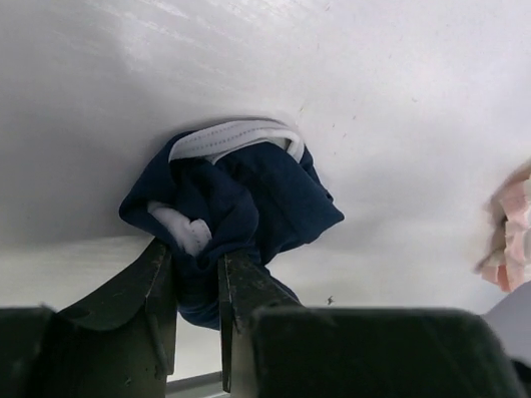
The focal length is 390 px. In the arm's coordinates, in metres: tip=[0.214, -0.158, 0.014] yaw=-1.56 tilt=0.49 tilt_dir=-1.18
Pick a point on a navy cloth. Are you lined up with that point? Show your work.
Navy cloth: at (263, 203)
Spot straight below the gripper: (188, 218)
Error right in the image ≈ 0.026 m
Error up in the image ≈ 0.009 m
Image right, in the arm's axes = (cos(yaw), sin(yaw)) = (cos(-1.56), sin(-1.56)) = (0.011, -1.000)
Image up, in the arm's axes = (-sin(yaw), cos(yaw)) = (1.000, 0.011)
Move = error right · image right + error up · image up = 0.026 · (0.011, -1.000) + 0.009 · (1.000, 0.011) = (0.009, -0.026) m
Target = tip + move = (0.214, -0.158) + (0.009, -0.026) = (0.223, -0.184) m
Distance to move = √(0.009² + (-0.026)²) = 0.028 m
Lined up (within 0.02 m)? 0.028 ≥ 0.02, so no
